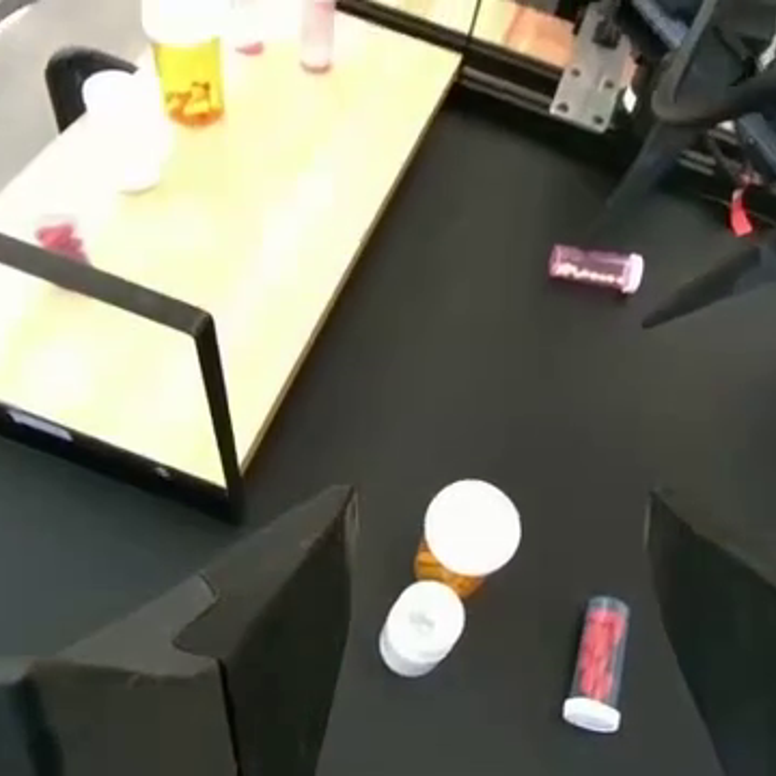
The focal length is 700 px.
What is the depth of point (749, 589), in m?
0.076
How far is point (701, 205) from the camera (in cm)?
58.2
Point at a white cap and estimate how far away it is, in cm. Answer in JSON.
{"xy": [470, 514], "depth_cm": 33.2}
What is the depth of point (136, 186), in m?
0.418
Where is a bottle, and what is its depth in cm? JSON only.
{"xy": [192, 74], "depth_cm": 43.2}
